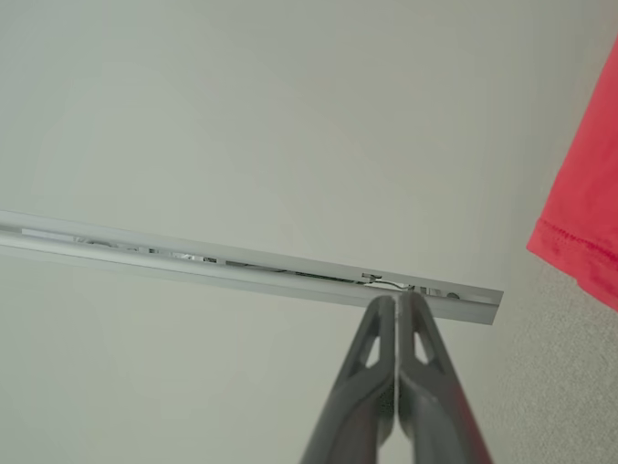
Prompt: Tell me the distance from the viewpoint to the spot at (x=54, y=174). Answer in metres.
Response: 0.776 m

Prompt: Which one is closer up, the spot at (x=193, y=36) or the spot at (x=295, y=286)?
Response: The spot at (x=193, y=36)

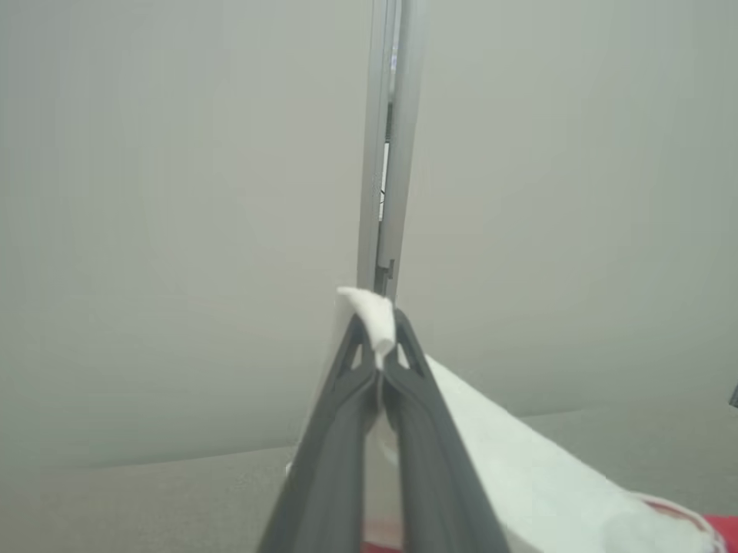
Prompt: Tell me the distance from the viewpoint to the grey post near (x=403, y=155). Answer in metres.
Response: 0.589 m

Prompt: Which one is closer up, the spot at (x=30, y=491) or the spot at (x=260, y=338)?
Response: The spot at (x=30, y=491)

